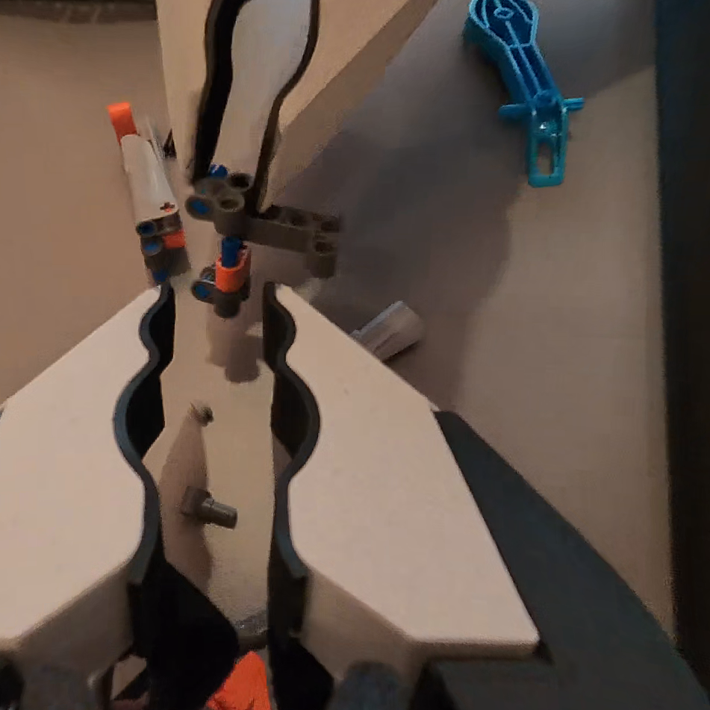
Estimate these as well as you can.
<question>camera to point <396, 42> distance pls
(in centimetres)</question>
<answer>13.0</answer>
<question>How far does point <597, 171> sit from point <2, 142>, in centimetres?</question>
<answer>22.9</answer>
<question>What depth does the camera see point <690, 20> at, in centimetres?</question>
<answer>25.9</answer>
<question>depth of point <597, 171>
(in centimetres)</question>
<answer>24.2</answer>
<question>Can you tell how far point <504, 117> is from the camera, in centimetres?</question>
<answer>25.0</answer>
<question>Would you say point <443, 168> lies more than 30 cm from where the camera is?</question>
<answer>No.</answer>
